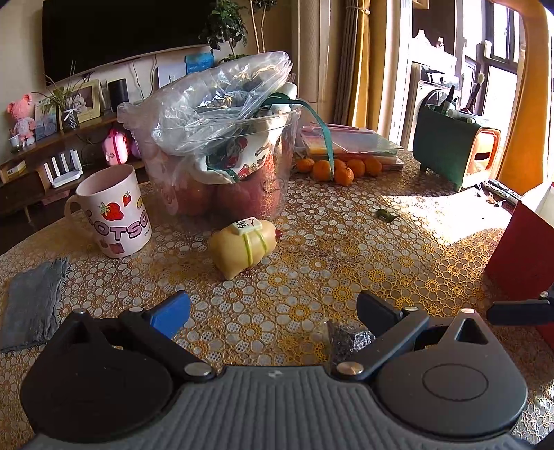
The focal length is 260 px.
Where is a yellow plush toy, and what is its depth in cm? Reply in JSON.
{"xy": [237, 247], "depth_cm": 24.4}
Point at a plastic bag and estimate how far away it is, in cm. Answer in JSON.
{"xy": [199, 108], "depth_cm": 25.5}
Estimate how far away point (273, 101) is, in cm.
29.0
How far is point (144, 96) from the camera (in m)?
1.425
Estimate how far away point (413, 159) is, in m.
0.543
